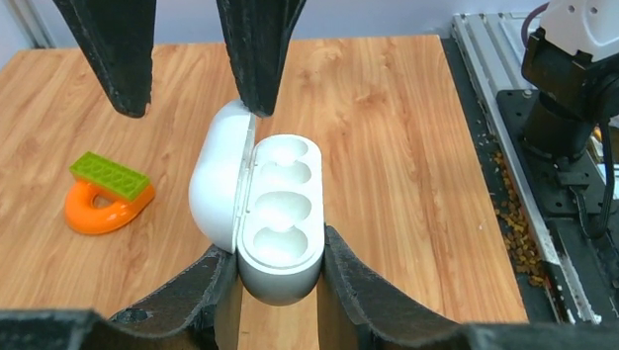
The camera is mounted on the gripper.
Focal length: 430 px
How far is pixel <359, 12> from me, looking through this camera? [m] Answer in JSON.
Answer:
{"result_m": 0.713}
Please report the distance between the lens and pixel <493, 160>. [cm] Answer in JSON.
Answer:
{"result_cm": 51.4}
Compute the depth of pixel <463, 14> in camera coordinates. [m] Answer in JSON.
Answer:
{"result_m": 0.716}
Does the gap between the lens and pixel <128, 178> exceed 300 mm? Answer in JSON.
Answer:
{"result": true}
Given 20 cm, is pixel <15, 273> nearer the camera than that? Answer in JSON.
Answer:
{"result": false}
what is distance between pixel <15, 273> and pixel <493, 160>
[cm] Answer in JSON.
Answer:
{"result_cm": 53.8}
